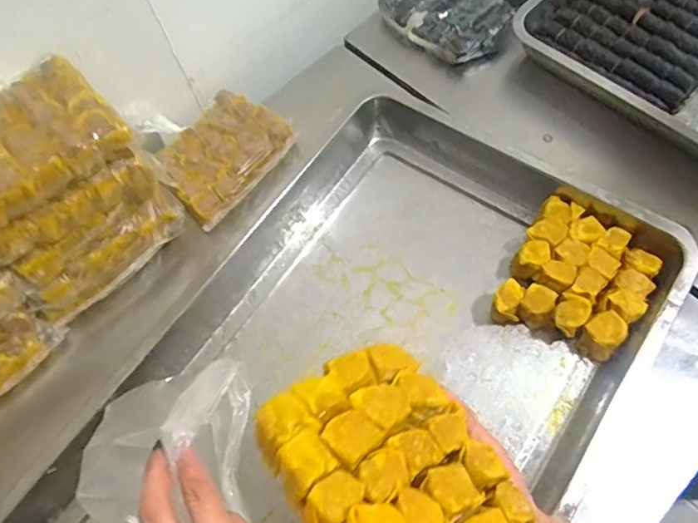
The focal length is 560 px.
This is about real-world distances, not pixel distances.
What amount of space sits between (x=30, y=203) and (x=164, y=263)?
6.70 inches

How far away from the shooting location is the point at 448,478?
0.337 m

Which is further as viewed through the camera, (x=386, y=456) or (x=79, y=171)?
(x=79, y=171)

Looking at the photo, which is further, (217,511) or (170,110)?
(170,110)

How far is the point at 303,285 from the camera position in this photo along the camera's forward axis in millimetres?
587

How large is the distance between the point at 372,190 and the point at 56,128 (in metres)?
0.306

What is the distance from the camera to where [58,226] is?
51.1 cm

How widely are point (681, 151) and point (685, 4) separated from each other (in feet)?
0.702

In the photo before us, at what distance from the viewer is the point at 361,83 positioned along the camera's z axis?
2.323ft

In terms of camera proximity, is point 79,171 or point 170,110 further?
point 170,110

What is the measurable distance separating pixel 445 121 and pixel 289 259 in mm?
225

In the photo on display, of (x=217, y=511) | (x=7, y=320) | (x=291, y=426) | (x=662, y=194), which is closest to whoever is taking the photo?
(x=217, y=511)

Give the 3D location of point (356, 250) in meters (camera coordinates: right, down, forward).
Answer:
(0.009, -0.011, 0.598)

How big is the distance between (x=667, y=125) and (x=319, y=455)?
50.1 centimetres

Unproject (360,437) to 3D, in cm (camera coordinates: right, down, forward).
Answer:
(0.7, 11.0, 34.6)

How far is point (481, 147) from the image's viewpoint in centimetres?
58.9

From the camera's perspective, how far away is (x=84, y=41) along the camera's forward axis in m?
0.571

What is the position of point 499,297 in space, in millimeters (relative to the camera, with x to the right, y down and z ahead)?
(144, 34, 524)

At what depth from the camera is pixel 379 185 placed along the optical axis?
2.071 ft

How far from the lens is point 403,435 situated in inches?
13.79

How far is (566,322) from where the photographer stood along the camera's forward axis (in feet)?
1.654

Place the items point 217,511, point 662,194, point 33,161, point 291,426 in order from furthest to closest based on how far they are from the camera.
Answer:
point 662,194 > point 33,161 > point 291,426 > point 217,511

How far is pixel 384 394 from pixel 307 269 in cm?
25.1
